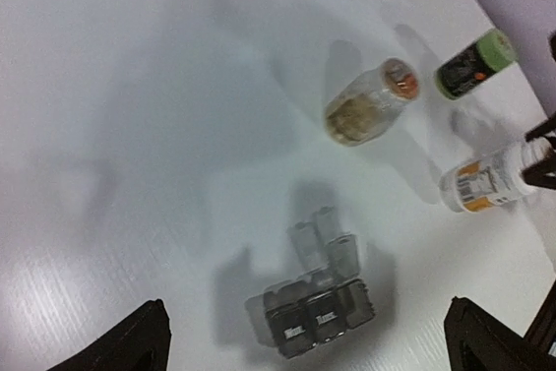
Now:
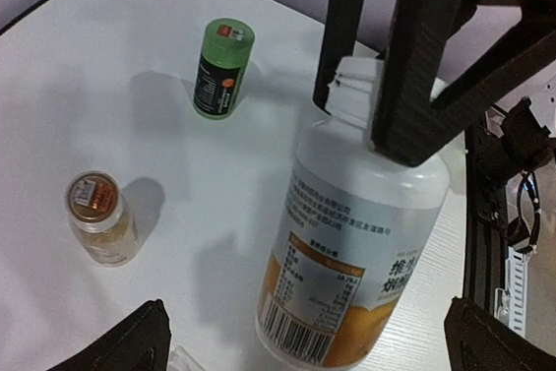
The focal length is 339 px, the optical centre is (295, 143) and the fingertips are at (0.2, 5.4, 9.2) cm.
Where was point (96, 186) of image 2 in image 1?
[408, 75]
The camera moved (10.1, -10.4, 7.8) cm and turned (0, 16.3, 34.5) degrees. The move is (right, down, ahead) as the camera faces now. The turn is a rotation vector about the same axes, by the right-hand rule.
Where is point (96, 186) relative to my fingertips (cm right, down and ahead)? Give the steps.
Match in image 1: (408, 75)
Lens distortion: too large to triangulate
Depth: about 19.4 cm
Right of the camera: about -13.0 cm
Down from the camera: about 2.8 cm
Offset = (right, down, depth) - fingertips = (-13.0, 2.8, 19.4) - (0.2, 5.4, 9.2) = (-13.2, -2.6, 10.2) cm
Between the fingers? no
